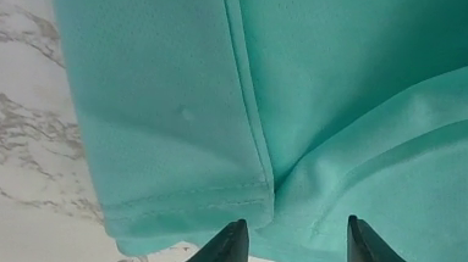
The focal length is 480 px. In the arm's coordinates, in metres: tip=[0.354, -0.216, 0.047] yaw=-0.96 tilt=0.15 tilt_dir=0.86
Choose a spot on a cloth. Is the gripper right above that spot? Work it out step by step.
Cloth: pixel (433, 55)
Where the gripper would land: (298, 162)
Offset right in the picture ≈ 0.041 m
Offset up in the picture ≈ 0.042 m
Picture right, in the arm's axes = (cos(yaw), sin(yaw)) = (cos(-0.96), sin(-0.96)) = (0.574, -0.819)
Picture up, in the arm's axes = (-sin(yaw), cos(yaw)) = (0.819, 0.574)
Move = offset right · picture right + offset up · picture up = 0.041 · (0.574, -0.819) + 0.042 · (0.819, 0.574) = (0.058, -0.009) m
New position = tip + move = (0.354, -0.216) + (0.058, -0.009) = (0.412, -0.225) m
Length of the move = √(0.058² + (-0.009)²) = 0.059 m
Lined up (within 0.02 m)? 0.059 ≥ 0.02, so no
